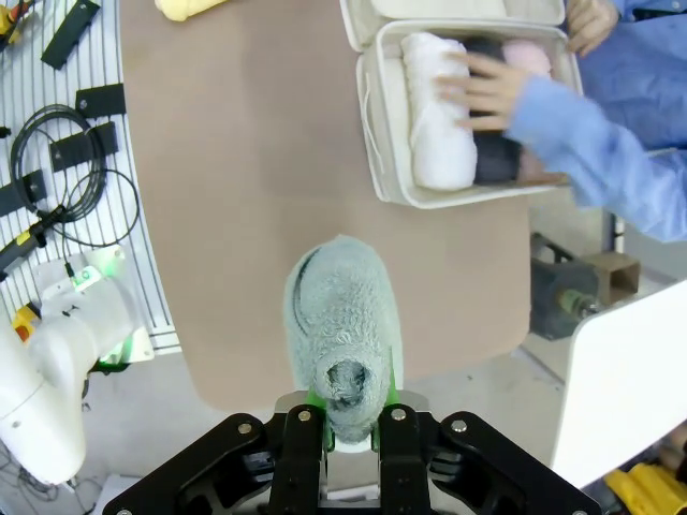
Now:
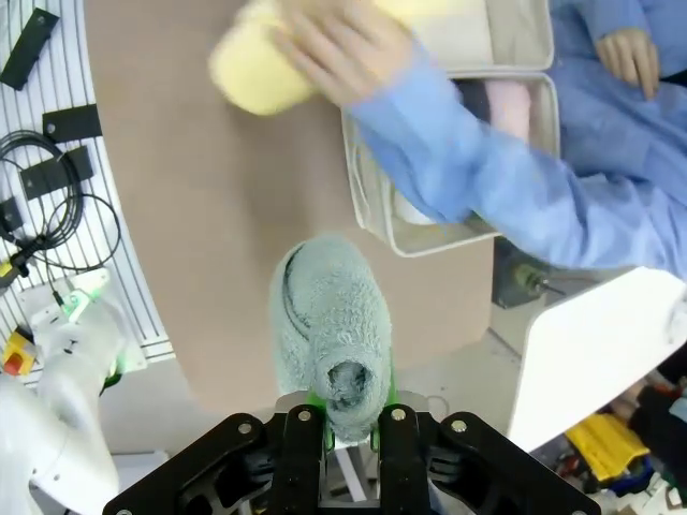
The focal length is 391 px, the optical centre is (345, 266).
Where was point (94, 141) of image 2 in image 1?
[122, 117]
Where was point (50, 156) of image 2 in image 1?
[80, 129]
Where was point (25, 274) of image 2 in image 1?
[42, 245]
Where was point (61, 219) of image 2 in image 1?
[83, 192]
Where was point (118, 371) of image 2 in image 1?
[124, 360]
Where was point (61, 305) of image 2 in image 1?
[71, 277]
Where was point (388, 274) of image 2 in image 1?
[410, 256]
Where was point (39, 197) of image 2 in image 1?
[64, 170]
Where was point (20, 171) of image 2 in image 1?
[51, 143]
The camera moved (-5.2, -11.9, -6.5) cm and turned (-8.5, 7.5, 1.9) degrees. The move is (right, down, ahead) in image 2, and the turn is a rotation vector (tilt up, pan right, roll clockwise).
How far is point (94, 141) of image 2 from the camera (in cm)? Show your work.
Same point in image 1: (122, 117)
Lens distortion: too large to triangulate
Estimated depth ≈ 55.7 cm
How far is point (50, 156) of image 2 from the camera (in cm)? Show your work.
Same point in image 1: (80, 129)
Lens distortion: too large to triangulate
Estimated depth ≈ 53.3 cm
